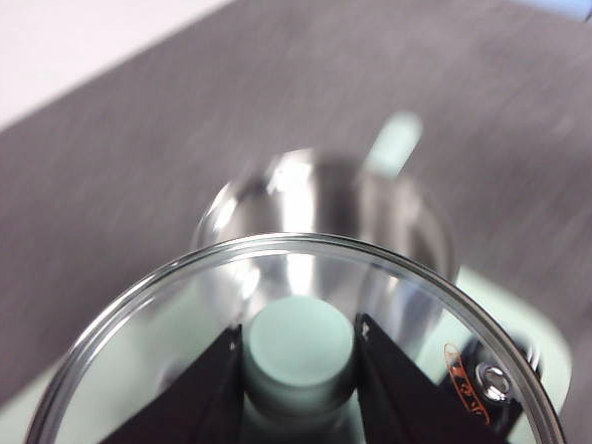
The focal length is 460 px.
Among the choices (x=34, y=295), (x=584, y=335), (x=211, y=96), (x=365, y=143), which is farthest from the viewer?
(x=211, y=96)

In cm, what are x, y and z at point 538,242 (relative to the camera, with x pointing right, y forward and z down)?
(23.2, 43.8, 2.0)

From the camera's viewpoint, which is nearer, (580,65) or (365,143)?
(365,143)

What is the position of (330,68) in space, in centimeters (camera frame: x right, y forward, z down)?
(4.6, 61.2, -20.5)

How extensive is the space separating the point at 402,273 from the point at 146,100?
0.493 meters

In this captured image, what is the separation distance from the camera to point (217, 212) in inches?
11.31

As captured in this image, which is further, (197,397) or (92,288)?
(92,288)

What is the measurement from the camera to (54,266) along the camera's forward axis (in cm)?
43.6

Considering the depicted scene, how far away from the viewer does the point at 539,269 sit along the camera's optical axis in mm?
421

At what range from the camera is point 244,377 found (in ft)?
0.341

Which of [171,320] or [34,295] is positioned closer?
[171,320]

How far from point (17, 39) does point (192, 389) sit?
58.2 cm

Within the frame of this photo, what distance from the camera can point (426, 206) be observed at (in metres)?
0.286

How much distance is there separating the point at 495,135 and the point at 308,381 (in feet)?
1.647

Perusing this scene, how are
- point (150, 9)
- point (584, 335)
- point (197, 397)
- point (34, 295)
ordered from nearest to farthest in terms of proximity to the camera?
point (197, 397) → point (584, 335) → point (34, 295) → point (150, 9)

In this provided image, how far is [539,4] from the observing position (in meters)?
0.696

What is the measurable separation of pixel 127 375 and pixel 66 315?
0.951 feet

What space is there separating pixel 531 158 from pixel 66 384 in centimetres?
50.4

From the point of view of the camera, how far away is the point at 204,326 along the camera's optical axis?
171 mm

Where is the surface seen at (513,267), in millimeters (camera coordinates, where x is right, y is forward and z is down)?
(201, 423, 42)

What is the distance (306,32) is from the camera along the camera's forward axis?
0.665 m

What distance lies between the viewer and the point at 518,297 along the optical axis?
404 millimetres

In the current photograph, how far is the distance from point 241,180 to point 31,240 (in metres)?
0.278
